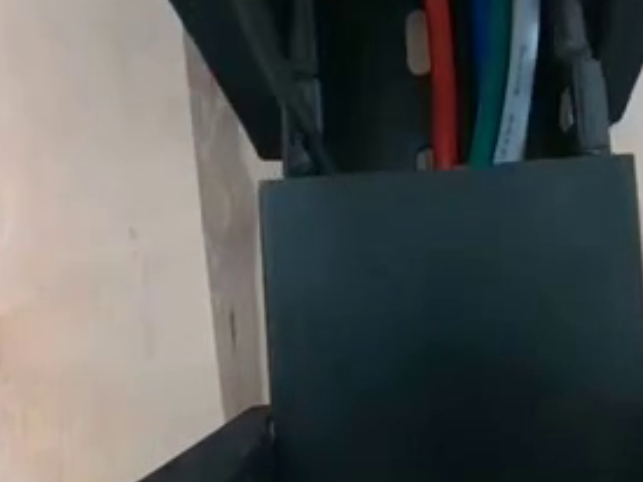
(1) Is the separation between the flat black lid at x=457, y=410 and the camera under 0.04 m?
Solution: Nope.
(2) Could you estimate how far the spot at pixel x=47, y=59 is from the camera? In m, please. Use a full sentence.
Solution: The camera sees the spot at pixel x=47, y=59 at a depth of 0.165 m.
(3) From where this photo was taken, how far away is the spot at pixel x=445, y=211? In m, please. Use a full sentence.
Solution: The spot at pixel x=445, y=211 has a depth from the camera of 0.099 m.
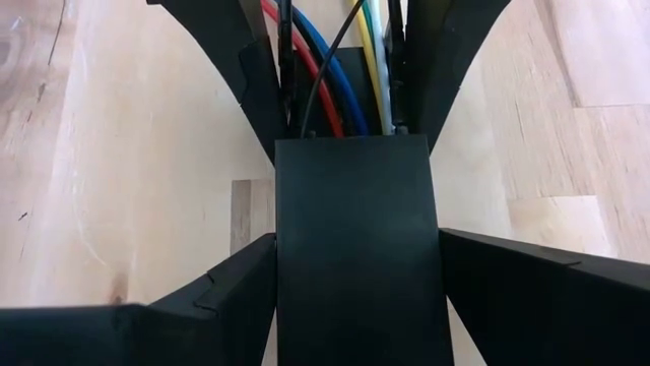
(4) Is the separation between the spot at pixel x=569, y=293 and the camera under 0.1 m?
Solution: Yep.
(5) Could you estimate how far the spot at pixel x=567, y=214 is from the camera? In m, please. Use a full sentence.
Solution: The camera sees the spot at pixel x=567, y=214 at a depth of 0.155 m.
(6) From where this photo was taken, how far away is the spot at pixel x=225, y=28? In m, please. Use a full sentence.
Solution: The spot at pixel x=225, y=28 has a depth from the camera of 0.089 m.
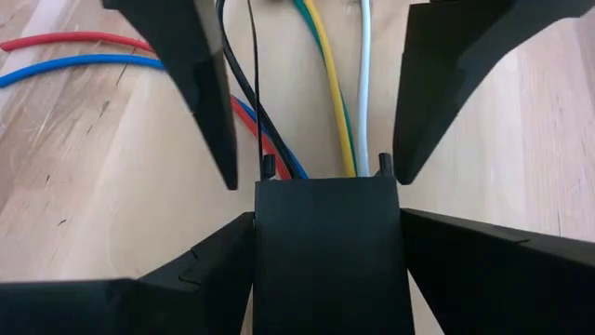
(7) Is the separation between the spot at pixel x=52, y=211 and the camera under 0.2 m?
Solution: Yep.
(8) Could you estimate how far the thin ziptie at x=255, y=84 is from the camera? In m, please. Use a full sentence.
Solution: The camera sees the thin ziptie at x=255, y=84 at a depth of 0.153 m.
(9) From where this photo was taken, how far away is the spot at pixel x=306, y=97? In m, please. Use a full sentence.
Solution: The spot at pixel x=306, y=97 has a depth from the camera of 0.150 m.
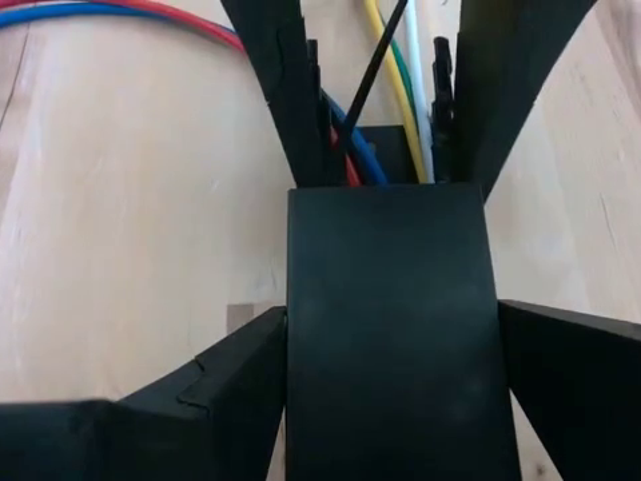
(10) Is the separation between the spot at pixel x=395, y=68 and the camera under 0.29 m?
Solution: Yep.
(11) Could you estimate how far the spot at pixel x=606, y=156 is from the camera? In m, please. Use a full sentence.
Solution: The camera sees the spot at pixel x=606, y=156 at a depth of 0.170 m.
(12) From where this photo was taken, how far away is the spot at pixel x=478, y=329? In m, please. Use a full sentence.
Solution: The spot at pixel x=478, y=329 has a depth from the camera of 0.094 m.
